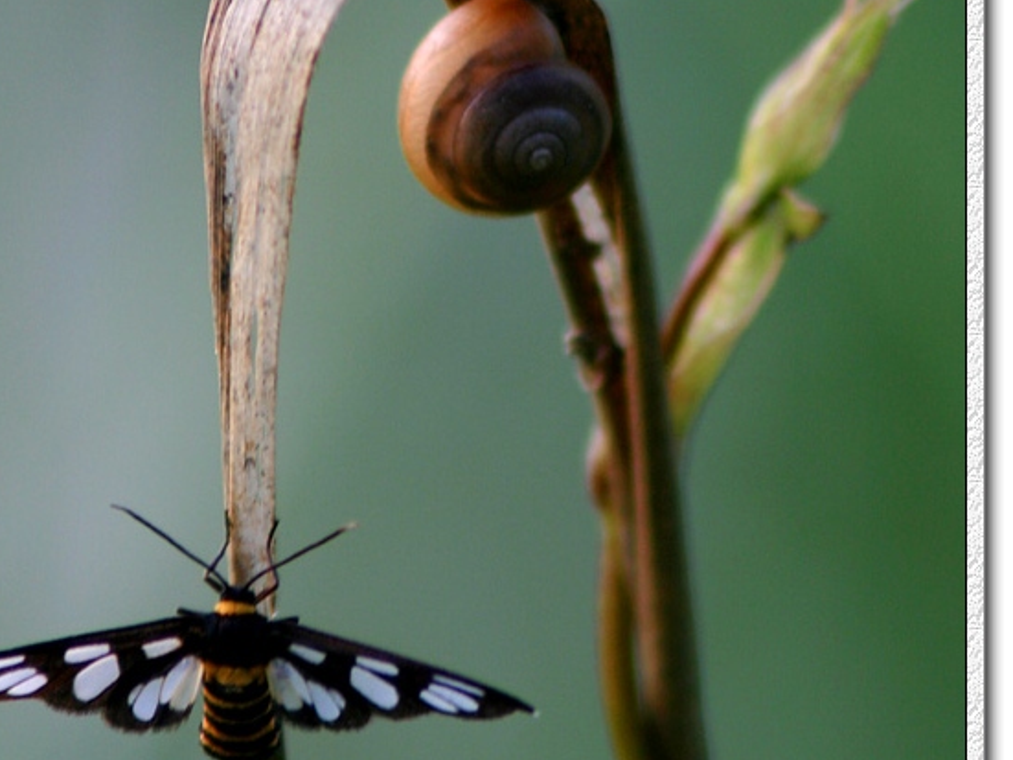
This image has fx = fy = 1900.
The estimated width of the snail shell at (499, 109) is 0.5 inches.
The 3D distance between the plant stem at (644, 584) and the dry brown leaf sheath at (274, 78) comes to 1.5 inches.
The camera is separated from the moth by 4.5 inches.
